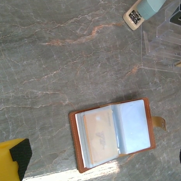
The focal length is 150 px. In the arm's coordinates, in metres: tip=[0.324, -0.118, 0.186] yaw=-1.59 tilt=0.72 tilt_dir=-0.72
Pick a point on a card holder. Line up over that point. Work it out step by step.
Card holder: at (136, 125)
Where the gripper would land: (53, 118)
Gap right in the picture ≈ 0.151 m
Gap up in the picture ≈ -0.021 m
Picture right, in the arm's axes = (cos(yaw), sin(yaw)) = (cos(-1.59), sin(-1.59)) = (-0.019, -1.000)
Picture up, in the arm's axes = (-sin(yaw), cos(yaw)) = (1.000, -0.019)
Move = gap right × picture right + gap up × picture up = 0.151 × (-0.019, -1.000) + (-0.021) × (1.000, -0.019) = (-0.024, -0.151) m
Target = tip + move = (0.324, -0.118) + (-0.024, -0.151) = (0.300, -0.269) m
Distance to move = √((-0.024)² + (-0.151)²) = 0.153 m
Lined up to begin with (within 0.02 m)? 0.153 ≥ 0.02, so no
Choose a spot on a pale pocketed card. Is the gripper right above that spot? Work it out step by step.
Pale pocketed card: at (98, 137)
Where the gripper would land: (53, 118)
Gap right in the picture ≈ 0.073 m
Gap up in the picture ≈ -0.036 m
Picture right, in the arm's axes = (cos(yaw), sin(yaw)) = (cos(-1.59), sin(-1.59)) = (-0.019, -1.000)
Picture up, in the arm's axes = (-sin(yaw), cos(yaw)) = (1.000, -0.019)
Move = gap right × picture right + gap up × picture up = 0.073 × (-0.019, -1.000) + (-0.036) × (1.000, -0.019) = (-0.037, -0.072) m
Target = tip + move = (0.324, -0.118) + (-0.037, -0.072) = (0.287, -0.190) m
Distance to move = √((-0.037)² + (-0.072)²) = 0.081 m
Lined up (within 0.02 m)? 0.081 ≥ 0.02, so no
